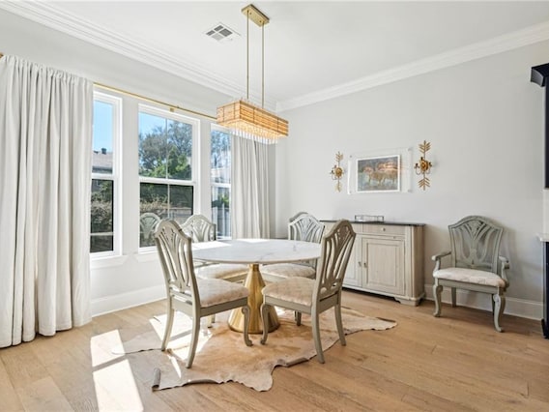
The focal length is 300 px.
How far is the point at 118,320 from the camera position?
2951 mm

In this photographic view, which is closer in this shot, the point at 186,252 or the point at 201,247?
the point at 186,252

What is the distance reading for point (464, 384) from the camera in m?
1.96

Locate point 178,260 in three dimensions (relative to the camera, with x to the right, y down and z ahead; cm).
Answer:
(-70, 40, 218)

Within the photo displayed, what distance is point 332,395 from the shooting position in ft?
5.99

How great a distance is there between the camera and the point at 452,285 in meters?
3.09

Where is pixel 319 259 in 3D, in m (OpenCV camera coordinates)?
(0.33, 0.40, 2.22)

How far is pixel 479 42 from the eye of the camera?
3313 mm

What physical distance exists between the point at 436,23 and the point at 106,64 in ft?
11.1

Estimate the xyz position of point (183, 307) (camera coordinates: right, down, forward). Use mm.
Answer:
(-694, 766, 2266)

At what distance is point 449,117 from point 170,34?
3.30 metres

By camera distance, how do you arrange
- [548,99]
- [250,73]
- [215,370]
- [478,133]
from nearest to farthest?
[215,370], [548,99], [478,133], [250,73]

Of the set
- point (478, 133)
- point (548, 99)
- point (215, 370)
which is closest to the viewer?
point (215, 370)

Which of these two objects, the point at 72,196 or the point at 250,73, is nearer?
the point at 72,196

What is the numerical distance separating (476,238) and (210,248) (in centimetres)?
289

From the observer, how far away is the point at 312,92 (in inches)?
187

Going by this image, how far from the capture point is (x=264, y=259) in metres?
2.24

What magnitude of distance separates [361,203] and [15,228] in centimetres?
389

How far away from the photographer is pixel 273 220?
529cm

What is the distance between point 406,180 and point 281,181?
2083mm

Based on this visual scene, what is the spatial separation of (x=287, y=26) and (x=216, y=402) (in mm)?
3205

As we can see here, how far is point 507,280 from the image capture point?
3.03 meters

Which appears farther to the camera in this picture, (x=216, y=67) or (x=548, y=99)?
(x=216, y=67)
